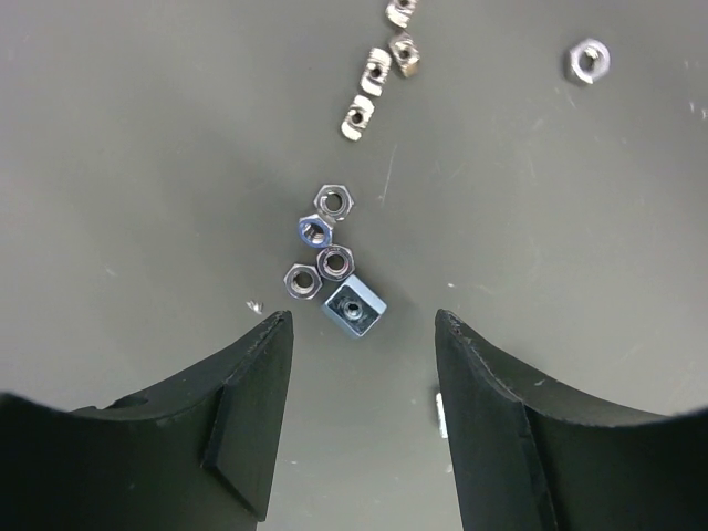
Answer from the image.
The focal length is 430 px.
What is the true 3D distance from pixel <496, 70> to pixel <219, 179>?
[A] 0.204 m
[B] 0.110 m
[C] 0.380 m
B
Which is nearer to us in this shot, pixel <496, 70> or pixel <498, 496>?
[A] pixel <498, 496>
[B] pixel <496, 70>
A
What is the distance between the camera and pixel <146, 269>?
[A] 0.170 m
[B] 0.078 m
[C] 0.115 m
A
